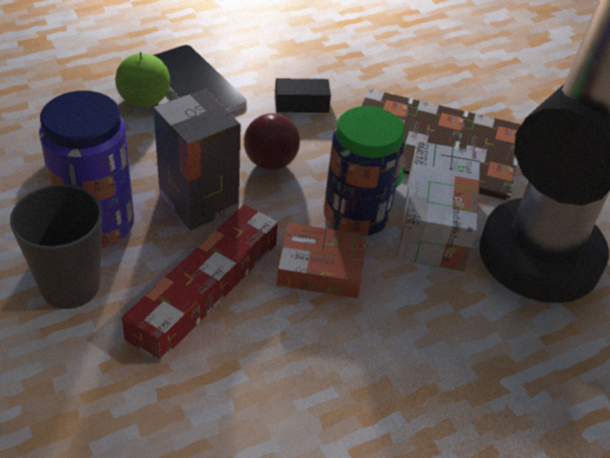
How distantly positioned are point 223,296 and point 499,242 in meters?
0.296

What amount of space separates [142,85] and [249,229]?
0.269 metres

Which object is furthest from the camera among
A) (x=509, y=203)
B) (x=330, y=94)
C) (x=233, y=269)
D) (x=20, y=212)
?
(x=330, y=94)

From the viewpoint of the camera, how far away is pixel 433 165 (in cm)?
91.9

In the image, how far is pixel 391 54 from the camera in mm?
1181

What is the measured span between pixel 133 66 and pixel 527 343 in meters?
0.563

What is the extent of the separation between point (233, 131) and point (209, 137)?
0.030 m

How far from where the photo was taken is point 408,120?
41.79 inches

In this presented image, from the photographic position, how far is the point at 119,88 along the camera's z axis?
3.364ft

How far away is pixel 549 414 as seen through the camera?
781mm

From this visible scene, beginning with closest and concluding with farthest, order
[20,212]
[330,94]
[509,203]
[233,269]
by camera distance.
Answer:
[20,212] < [233,269] < [509,203] < [330,94]

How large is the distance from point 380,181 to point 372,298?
12.2 cm

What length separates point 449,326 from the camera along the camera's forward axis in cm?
84.4

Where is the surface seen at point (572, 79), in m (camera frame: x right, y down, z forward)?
(0.237, -0.133, 0.746)

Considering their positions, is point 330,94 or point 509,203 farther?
point 330,94

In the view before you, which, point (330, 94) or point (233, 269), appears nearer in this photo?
point (233, 269)

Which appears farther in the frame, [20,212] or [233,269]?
[233,269]

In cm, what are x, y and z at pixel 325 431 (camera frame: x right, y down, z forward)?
(1.8, 18.2, 74.9)

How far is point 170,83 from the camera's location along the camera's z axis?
1.083 m

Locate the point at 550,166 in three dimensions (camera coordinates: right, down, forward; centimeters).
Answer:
(22.7, -5.8, 77.7)

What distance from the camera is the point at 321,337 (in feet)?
2.698

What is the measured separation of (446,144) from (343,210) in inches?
8.28

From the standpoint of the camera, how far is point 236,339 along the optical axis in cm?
81.3
